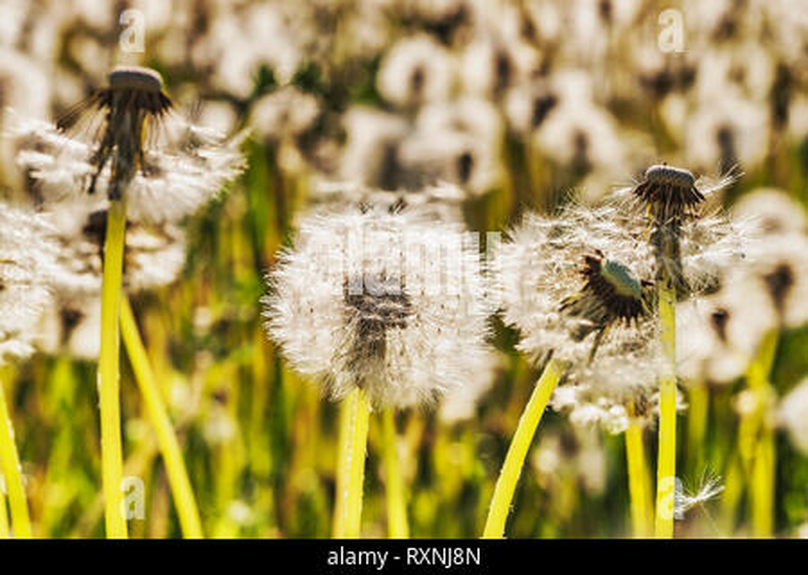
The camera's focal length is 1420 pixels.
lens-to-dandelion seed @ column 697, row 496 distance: 11.0 inches.
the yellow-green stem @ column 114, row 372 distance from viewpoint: 10.4 inches.
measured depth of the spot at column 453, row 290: 11.0 inches.
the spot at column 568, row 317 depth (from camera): 10.3 inches.
